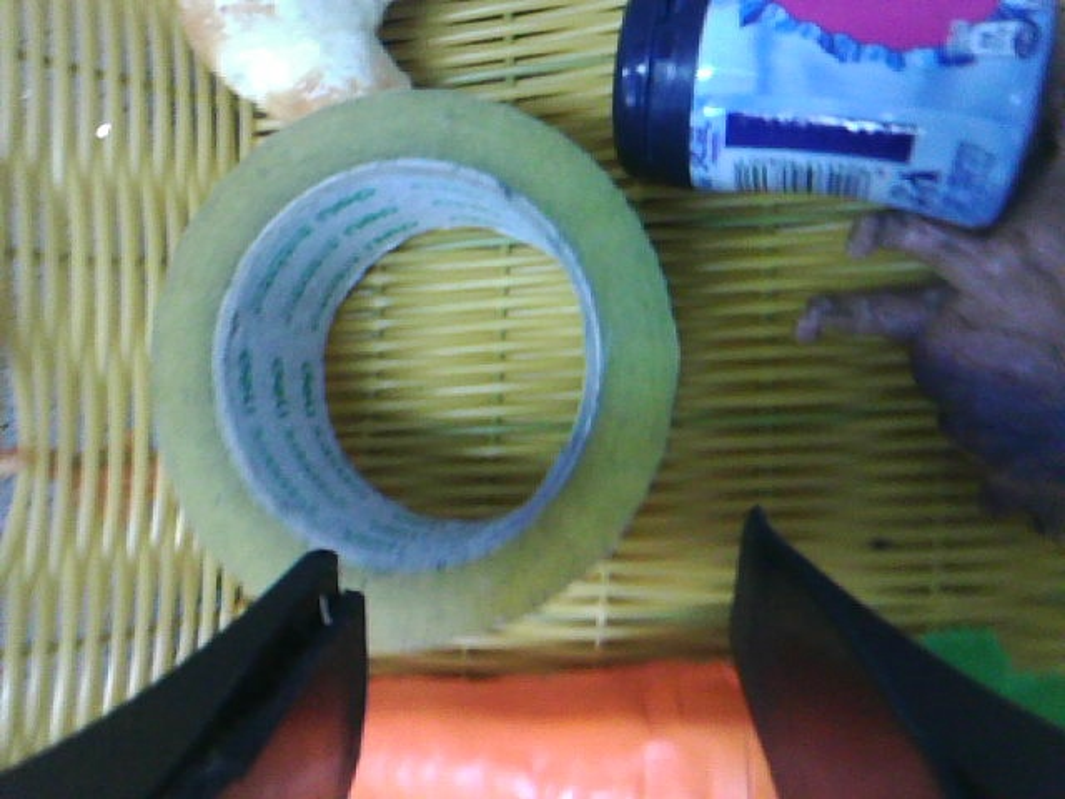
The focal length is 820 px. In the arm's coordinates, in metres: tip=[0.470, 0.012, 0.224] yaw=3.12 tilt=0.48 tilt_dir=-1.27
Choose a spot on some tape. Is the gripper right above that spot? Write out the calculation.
Tape: pixel (378, 170)
Going straight down, the gripper lands at: (583, 564)
Error right in the picture ≈ -0.040 m
Error up in the picture ≈ 0.081 m
Picture right, in the arm's axes = (cos(yaw), sin(yaw)) = (cos(3.12), sin(3.12)) = (-1.000, 0.022)
Picture up, in the arm's axes = (-sin(yaw), cos(yaw)) = (-0.022, -1.000)
Move = error right × picture right + error up × picture up = -0.040 × (-1.000, 0.022) + 0.081 × (-0.022, -1.000) = (0.038, -0.082) m
New position = tip + move = (0.470, 0.012) + (0.038, -0.082) = (0.508, -0.070) m
Length of the move = √(0.038² + (-0.082)²) = 0.090 m
Lined up (within 0.02 m)? 0.090 ≥ 0.02, so no
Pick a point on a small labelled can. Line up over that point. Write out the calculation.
Small labelled can: pixel (904, 104)
Going straight down, the gripper lands at: (583, 564)
Error right in the picture ≈ 0.063 m
Error up in the picture ≈ 0.085 m
Picture right, in the arm's axes = (cos(yaw), sin(yaw)) = (cos(3.12), sin(3.12)) = (-1.000, 0.022)
Picture up, in the arm's axes = (-sin(yaw), cos(yaw)) = (-0.022, -1.000)
Move = error right × picture right + error up × picture up = 0.063 × (-1.000, 0.022) + 0.085 × (-0.022, -1.000) = (-0.065, -0.084) m
New position = tip + move = (0.470, 0.012) + (-0.065, -0.084) = (0.405, -0.072) m
Length of the move = √((-0.065)² + (-0.084)²) = 0.106 m
Lined up to begin with (within 0.02 m)? 0.106 ≥ 0.02, so no
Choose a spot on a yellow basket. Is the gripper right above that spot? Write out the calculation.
Yellow basket: pixel (120, 132)
Going straight down, the gripper lands at: (583, 564)
Error right in the picture ≈ -0.113 m
Error up in the picture ≈ 0.103 m
Picture right, in the arm's axes = (cos(yaw), sin(yaw)) = (cos(3.12), sin(3.12)) = (-1.000, 0.022)
Picture up, in the arm's axes = (-sin(yaw), cos(yaw)) = (-0.022, -1.000)
Move = error right × picture right + error up × picture up = -0.113 × (-1.000, 0.022) + 0.103 × (-0.022, -1.000) = (0.111, -0.105) m
New position = tip + move = (0.470, 0.012) + (0.111, -0.105) = (0.581, -0.093) m
Length of the move = √(0.111² + (-0.105)²) = 0.153 m
Lined up (within 0.02 m)? 0.153 ≥ 0.02, so no
